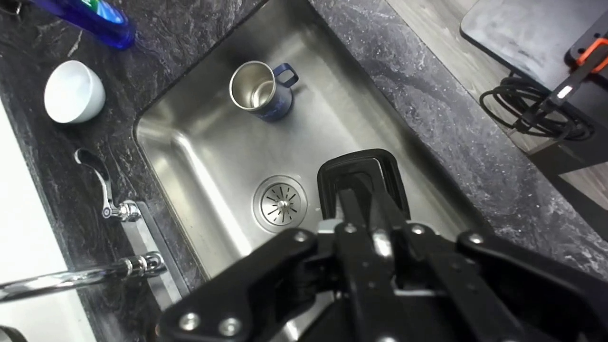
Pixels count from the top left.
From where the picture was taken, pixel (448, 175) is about 47 centimetres away.
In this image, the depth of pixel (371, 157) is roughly 63 centimetres.
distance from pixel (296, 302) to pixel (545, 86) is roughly 52 centimetres
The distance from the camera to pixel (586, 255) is 41 centimetres.
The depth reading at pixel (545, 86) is 48 centimetres.
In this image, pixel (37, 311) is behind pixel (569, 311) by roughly 38 centimetres.
